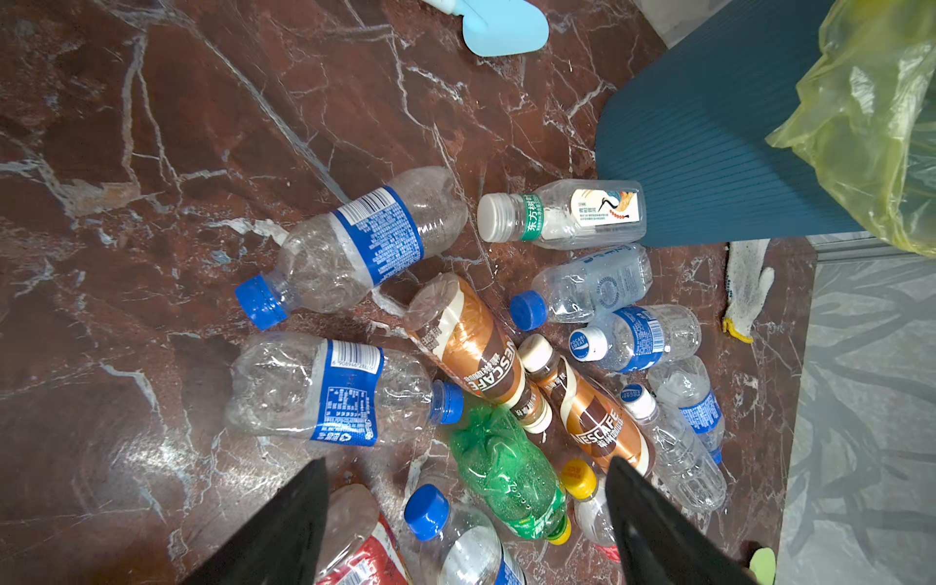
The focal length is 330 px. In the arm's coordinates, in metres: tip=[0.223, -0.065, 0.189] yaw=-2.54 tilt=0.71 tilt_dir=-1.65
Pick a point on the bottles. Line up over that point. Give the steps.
Bottles: at (355, 243)
Spot straight below the gripper: (361, 386)
Gap right in the picture ≈ -0.009 m
Gap up in the picture ≈ 0.087 m
Picture right, in the arm's axes = (cos(yaw), sin(yaw)) = (cos(-2.54), sin(-2.54)) = (-0.824, -0.566)
Picture up, in the arm's axes = (-sin(yaw), cos(yaw)) = (0.566, -0.824)
Move = gap right × picture right + gap up × picture up = -0.009 × (-0.824, -0.566) + 0.087 × (0.566, -0.824) = (0.057, -0.067) m
Goal = tip + move = (0.223, -0.065) + (0.057, -0.067) = (0.280, -0.132) m
Distance to move = √(0.057² + (-0.067)²) = 0.088 m
Lined up already (within 0.02 m)? 0.088 ≥ 0.02, so no
